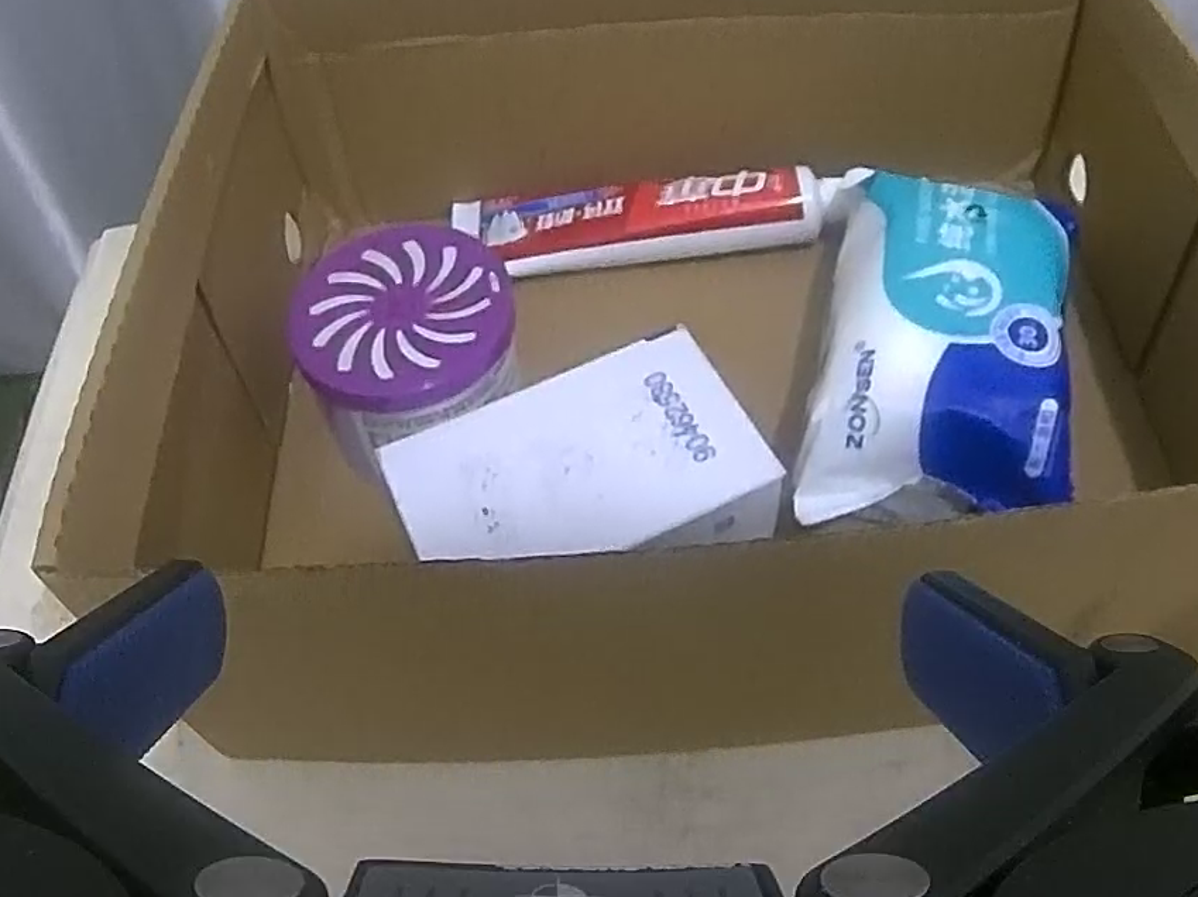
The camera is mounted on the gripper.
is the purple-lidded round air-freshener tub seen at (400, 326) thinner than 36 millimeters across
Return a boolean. false
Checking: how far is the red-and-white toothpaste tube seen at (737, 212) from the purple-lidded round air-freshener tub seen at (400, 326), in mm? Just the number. 131
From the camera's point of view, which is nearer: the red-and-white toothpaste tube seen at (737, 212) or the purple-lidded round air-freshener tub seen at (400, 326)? purple-lidded round air-freshener tub
